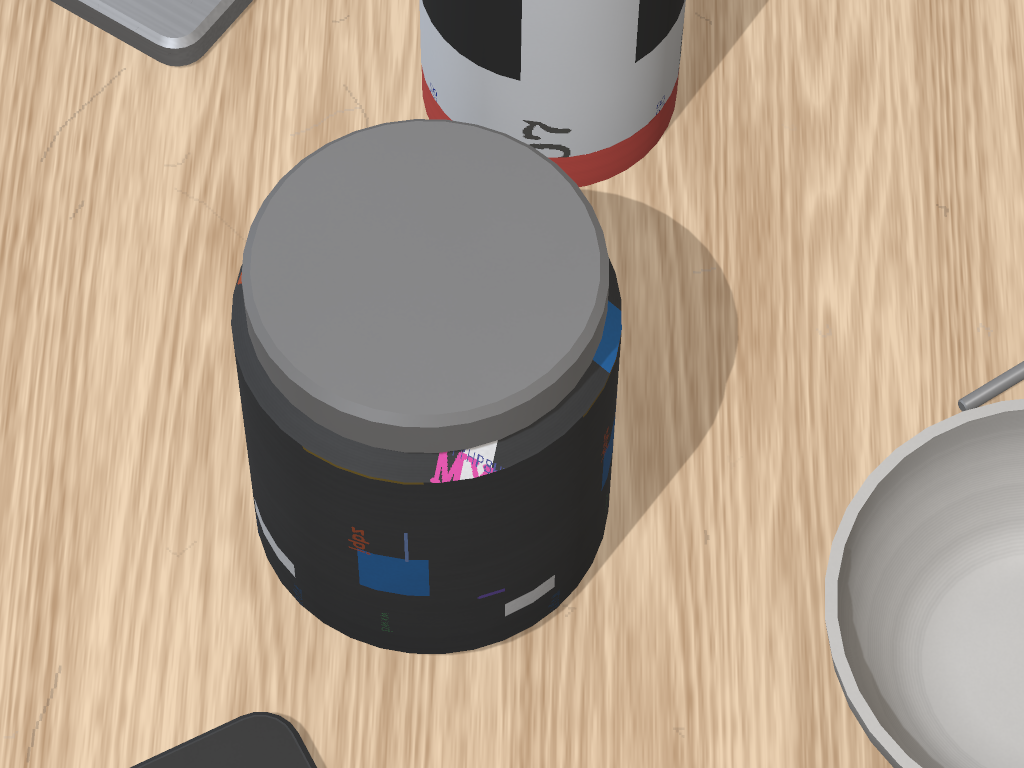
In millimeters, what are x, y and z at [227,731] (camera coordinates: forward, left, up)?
(744, 67, -82)

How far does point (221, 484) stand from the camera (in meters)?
0.788

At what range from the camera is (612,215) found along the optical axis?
0.831 metres

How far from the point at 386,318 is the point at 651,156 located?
0.581 feet

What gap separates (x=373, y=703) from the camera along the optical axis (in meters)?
0.757

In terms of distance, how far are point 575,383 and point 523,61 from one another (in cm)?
12.8

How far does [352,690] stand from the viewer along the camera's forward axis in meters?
0.759

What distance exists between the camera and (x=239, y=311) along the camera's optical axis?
704 mm

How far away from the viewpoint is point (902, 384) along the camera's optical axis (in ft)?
2.639

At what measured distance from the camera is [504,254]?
0.691 m

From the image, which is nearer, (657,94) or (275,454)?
(275,454)

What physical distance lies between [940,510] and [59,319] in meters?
0.231

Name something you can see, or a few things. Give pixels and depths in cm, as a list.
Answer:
- jar (428, 383): 67.4 cm

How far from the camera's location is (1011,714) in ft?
2.469

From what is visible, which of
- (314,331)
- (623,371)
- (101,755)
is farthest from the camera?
(623,371)

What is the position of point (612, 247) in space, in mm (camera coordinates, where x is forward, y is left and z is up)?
(825, -26, 36)

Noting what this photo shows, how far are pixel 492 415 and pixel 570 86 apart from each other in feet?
0.489

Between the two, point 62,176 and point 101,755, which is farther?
point 62,176
